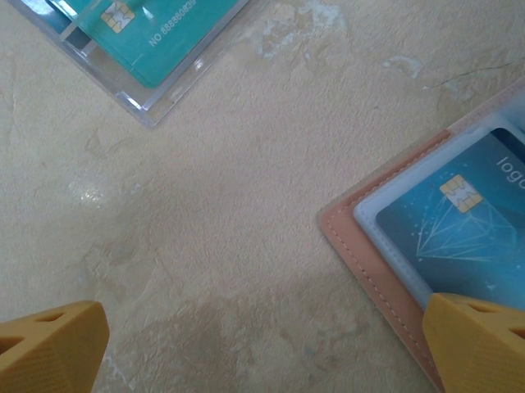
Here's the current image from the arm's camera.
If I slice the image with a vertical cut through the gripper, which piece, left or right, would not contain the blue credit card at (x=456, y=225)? left
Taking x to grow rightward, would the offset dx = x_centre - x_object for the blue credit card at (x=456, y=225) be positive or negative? negative
